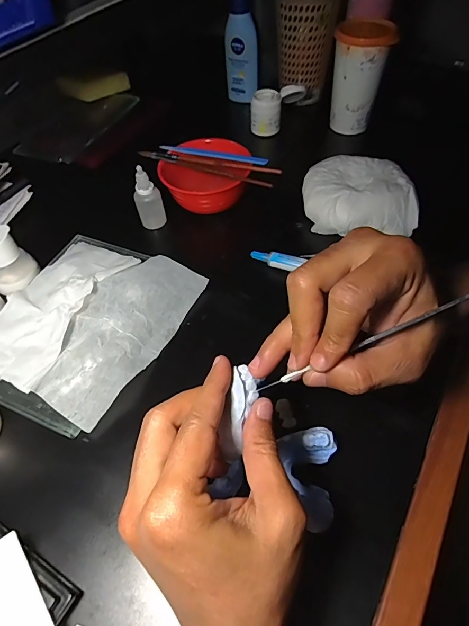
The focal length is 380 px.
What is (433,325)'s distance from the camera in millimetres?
218

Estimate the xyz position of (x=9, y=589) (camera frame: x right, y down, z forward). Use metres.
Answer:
(-0.137, 0.168, 0.233)

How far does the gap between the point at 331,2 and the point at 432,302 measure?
0.509m

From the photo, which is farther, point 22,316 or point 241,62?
point 241,62

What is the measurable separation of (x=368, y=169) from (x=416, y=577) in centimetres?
39.4

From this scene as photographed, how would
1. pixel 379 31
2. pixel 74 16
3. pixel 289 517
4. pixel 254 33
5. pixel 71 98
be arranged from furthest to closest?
1. pixel 71 98
2. pixel 254 33
3. pixel 379 31
4. pixel 74 16
5. pixel 289 517

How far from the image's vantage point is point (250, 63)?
0.588m

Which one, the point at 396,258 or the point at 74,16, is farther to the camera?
the point at 74,16

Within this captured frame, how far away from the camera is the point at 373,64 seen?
1.571ft

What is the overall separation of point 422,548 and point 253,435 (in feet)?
0.486

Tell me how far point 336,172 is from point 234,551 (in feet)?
1.346

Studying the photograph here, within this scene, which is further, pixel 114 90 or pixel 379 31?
pixel 114 90

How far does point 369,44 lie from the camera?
46.2cm

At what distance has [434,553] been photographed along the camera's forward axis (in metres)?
0.250

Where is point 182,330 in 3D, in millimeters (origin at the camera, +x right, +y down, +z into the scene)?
(-51, 17, 375)

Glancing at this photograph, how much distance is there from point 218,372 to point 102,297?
0.689 ft

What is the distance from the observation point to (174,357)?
1.183ft

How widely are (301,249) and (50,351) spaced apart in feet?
0.950

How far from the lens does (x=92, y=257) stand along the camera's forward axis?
41.5cm

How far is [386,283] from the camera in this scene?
194 millimetres

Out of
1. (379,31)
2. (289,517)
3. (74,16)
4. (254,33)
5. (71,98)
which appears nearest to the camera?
(289,517)

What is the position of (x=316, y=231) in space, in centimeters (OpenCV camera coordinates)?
(9.5, -9.4, 44.4)

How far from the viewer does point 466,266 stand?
28.8 centimetres
